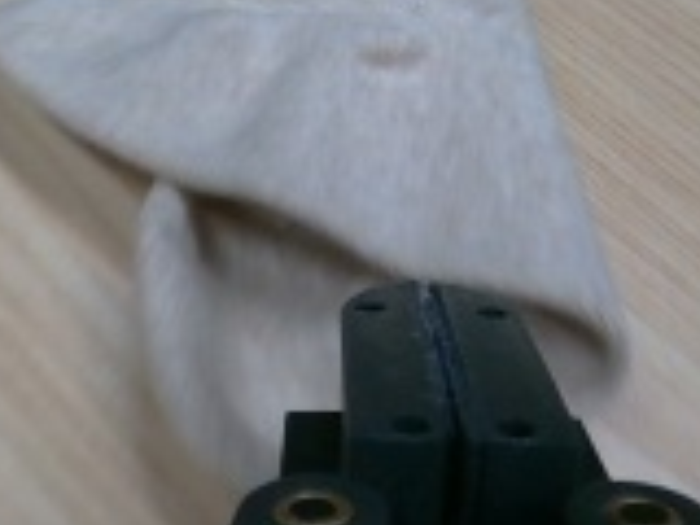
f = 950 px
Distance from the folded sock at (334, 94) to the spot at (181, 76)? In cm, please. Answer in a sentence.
A string stretched from the spot at (181, 76) to the folded sock at (334, 94) would measure 2 cm.

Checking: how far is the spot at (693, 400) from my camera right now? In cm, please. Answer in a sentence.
In this image, the depth of the spot at (693, 400) is roughly 15 cm.

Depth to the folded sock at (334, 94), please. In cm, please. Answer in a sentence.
Measured from the camera, the folded sock at (334, 94) is 14 cm away.

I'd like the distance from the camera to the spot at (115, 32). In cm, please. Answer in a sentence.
Along the camera's viewing axis, the spot at (115, 32) is 15 cm out.

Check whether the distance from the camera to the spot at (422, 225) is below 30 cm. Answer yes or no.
yes

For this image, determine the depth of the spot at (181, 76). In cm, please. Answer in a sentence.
Measured from the camera, the spot at (181, 76) is 15 cm away.

